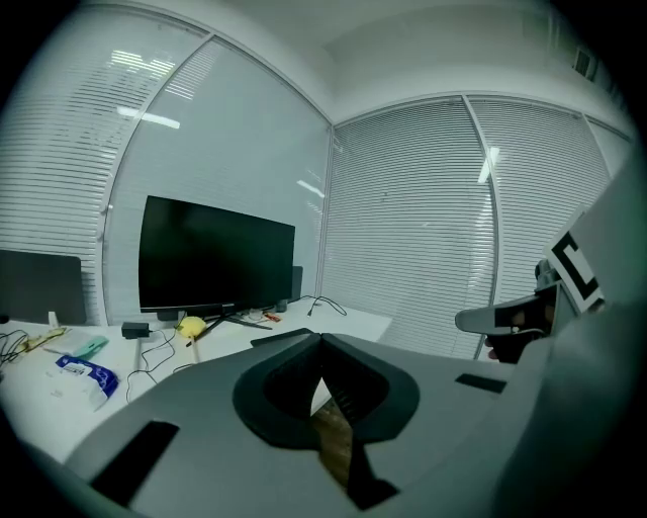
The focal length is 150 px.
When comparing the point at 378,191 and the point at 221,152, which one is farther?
the point at 378,191

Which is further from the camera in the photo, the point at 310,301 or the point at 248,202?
the point at 310,301

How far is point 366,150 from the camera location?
1.005m

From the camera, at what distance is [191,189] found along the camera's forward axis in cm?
48.3

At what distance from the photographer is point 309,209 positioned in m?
1.070

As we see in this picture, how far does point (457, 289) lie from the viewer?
657mm

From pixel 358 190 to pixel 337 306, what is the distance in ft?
2.745

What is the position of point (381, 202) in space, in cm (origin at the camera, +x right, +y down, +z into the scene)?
(39.6, -38.0, 93.9)

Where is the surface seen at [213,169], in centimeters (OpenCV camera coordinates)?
(-48.6, -40.8, 54.0)

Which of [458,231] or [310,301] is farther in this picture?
[310,301]

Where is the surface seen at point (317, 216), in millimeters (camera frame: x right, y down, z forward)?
(-31, -340, 1148)

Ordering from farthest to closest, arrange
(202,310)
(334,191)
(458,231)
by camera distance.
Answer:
(334,191) → (458,231) → (202,310)

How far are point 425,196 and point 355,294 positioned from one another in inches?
30.55

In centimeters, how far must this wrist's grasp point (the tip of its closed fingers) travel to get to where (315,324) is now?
62.5

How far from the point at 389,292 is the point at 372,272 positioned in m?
0.169

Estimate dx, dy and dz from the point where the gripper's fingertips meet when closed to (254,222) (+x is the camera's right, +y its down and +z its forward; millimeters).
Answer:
(-277, -204, 456)

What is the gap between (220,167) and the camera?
56.4 cm

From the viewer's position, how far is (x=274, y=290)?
64.8 cm

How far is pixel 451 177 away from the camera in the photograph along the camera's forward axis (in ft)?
2.206

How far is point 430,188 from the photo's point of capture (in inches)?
29.66

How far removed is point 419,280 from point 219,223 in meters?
1.002

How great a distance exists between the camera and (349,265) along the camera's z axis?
42.03 inches

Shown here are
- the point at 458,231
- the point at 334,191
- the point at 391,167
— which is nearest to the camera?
the point at 458,231

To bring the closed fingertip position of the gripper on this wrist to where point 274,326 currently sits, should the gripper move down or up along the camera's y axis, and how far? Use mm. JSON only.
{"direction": "down", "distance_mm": 230}

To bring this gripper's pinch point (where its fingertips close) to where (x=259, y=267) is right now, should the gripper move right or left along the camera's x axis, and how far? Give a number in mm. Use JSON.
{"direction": "left", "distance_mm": 262}

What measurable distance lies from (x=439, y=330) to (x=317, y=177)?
1.330 meters

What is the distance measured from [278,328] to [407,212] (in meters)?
0.943
